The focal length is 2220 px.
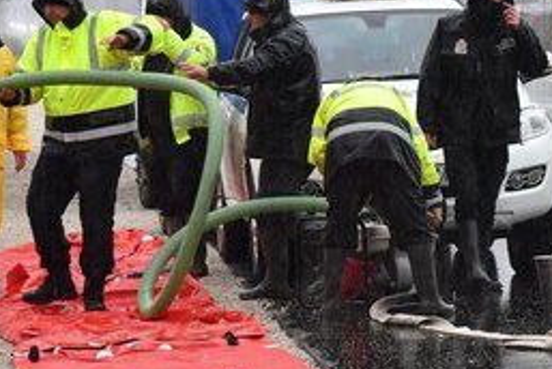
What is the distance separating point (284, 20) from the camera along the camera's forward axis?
1337 cm

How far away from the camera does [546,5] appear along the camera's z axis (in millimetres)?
75423

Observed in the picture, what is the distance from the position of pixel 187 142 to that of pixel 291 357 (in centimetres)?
375

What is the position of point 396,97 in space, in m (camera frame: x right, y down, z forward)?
(0.67, -0.49, 12.40)

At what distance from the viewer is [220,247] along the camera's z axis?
655 inches

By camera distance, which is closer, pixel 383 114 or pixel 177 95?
pixel 383 114

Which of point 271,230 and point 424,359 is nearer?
point 424,359

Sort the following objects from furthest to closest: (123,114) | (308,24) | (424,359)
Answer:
(308,24) → (123,114) → (424,359)

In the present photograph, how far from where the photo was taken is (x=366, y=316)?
12.7 m

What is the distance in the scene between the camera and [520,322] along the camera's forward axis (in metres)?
12.4

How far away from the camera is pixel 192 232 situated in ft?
41.0

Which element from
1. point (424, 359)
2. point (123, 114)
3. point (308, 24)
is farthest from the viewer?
point (308, 24)

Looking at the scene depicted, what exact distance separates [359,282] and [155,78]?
6.79 ft

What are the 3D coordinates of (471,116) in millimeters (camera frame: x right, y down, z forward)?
(1167, -404, 13220)

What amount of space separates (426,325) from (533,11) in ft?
210

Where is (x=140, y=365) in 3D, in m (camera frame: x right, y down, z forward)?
(-0.68, 0.91, 11.13)

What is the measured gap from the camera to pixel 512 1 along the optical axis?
1318cm

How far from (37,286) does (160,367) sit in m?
3.49

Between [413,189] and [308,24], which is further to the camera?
[308,24]

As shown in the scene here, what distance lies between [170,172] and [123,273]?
0.92 metres

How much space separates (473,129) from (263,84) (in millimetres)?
1301

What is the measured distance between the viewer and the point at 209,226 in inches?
506

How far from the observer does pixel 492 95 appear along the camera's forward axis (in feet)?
43.1
